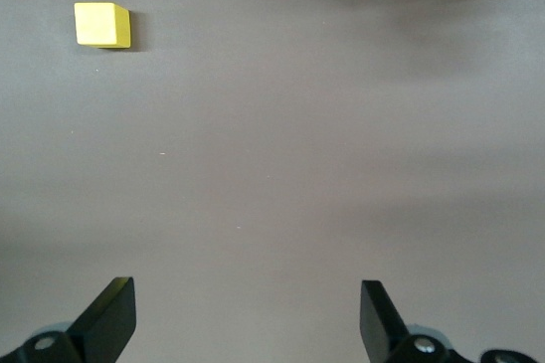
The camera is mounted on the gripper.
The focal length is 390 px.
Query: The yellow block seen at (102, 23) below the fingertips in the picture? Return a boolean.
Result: False.
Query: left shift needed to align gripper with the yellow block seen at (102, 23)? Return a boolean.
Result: True
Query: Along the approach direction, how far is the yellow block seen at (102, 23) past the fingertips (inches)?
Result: About 12.8 inches.
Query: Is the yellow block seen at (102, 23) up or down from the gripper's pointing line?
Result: Up.
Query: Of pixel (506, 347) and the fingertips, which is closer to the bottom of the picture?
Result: Pixel (506, 347).
